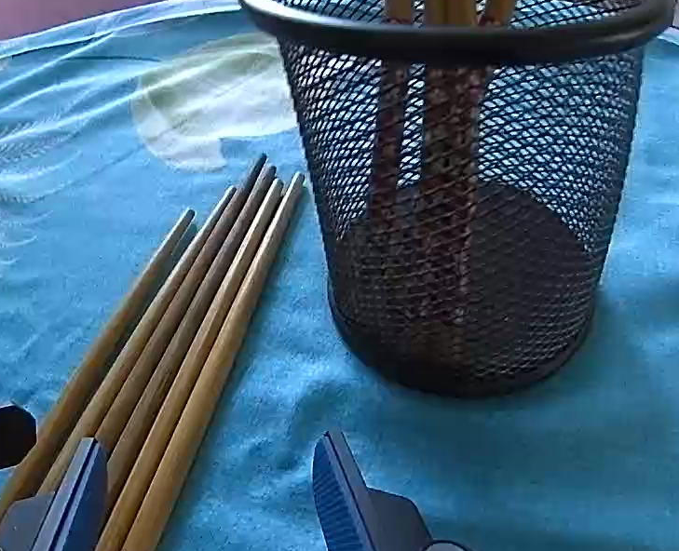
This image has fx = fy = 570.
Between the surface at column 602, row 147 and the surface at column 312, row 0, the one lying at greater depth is the surface at column 312, row 0.
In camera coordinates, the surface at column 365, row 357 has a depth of 6.2 in.
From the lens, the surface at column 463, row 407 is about 5.7 in away.
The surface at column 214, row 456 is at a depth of 5.6 in.
